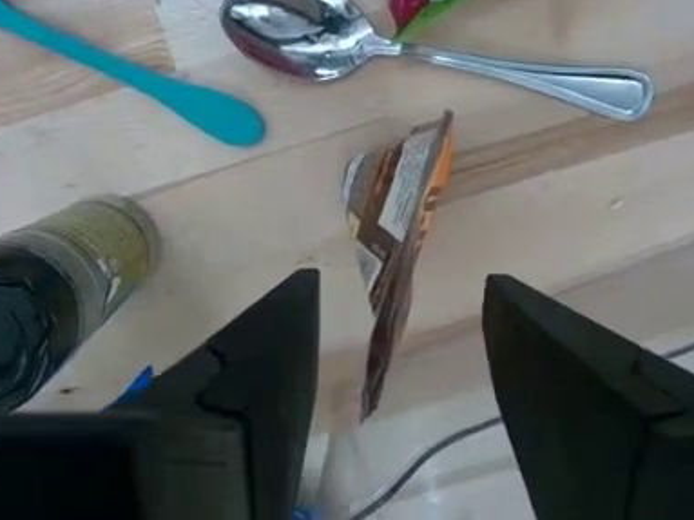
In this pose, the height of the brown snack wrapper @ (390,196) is 8.2 cm.
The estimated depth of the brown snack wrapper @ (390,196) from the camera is 20.9 cm.
